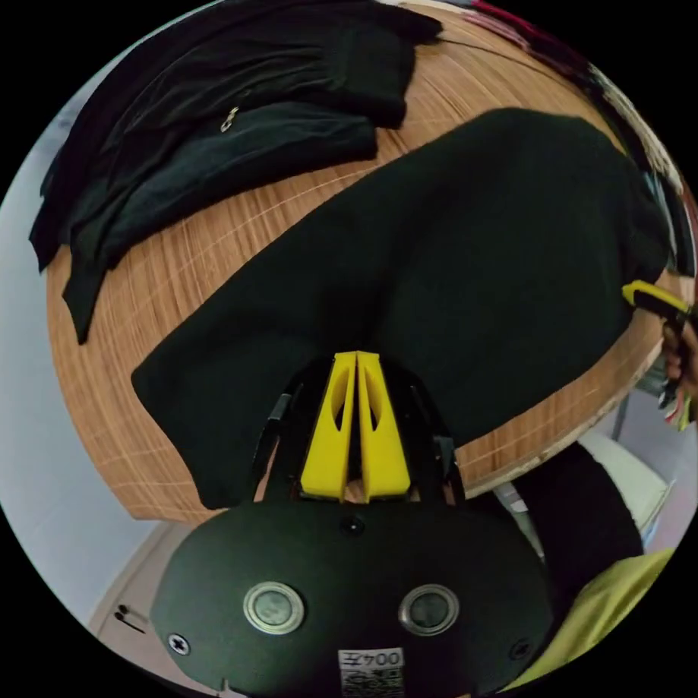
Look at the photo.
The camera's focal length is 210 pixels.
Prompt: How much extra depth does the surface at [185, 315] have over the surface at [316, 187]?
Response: 3.6 centimeters

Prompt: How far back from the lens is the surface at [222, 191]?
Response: 18.6 centimeters

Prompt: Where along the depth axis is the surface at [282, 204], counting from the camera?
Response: 20.1 centimeters

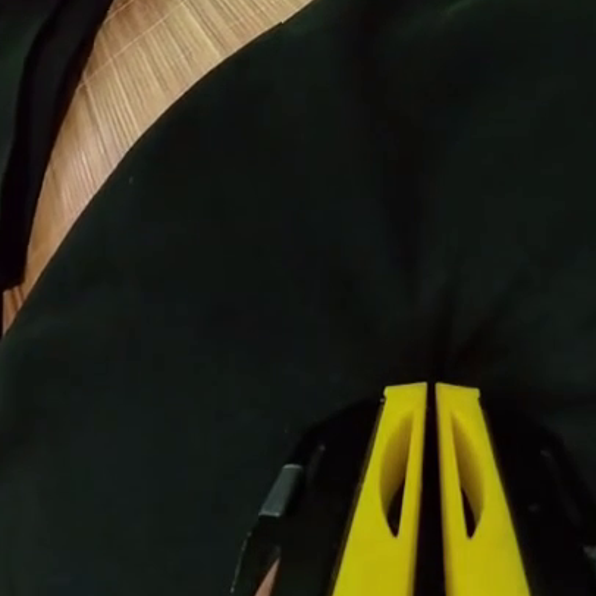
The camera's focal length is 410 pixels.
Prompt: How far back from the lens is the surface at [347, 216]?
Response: 17.7 centimeters

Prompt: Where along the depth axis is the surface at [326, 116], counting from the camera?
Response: 19.3 centimeters

